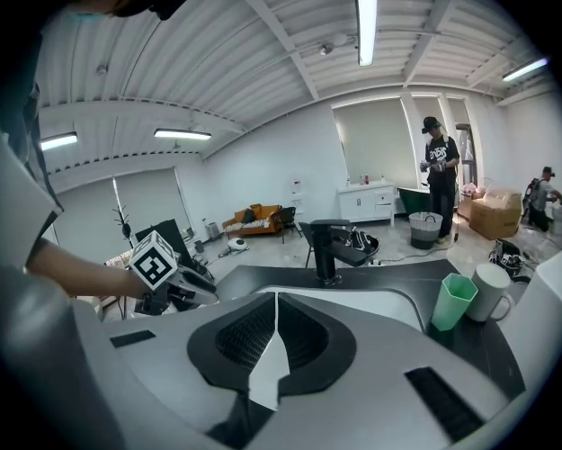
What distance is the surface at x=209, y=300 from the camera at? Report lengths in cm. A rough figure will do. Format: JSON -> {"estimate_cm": 26}
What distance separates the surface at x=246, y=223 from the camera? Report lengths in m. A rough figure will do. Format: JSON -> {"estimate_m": 3.42}
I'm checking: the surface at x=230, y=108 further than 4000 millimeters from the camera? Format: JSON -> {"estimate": false}
